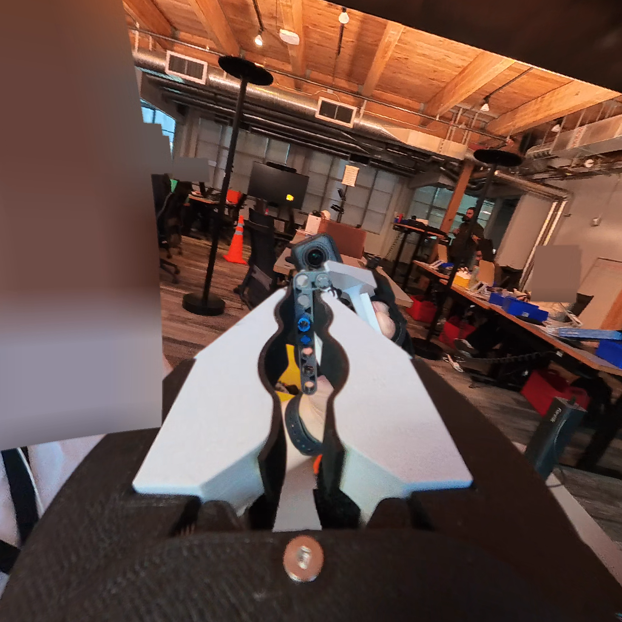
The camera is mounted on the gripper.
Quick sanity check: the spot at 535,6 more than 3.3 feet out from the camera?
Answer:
yep
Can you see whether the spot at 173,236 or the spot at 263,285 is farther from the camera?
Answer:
the spot at 173,236
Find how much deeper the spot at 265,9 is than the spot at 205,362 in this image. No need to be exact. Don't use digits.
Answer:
sixteen feet
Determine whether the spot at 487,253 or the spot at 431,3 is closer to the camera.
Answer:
the spot at 431,3
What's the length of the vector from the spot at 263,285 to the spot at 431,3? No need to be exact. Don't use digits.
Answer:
seven feet
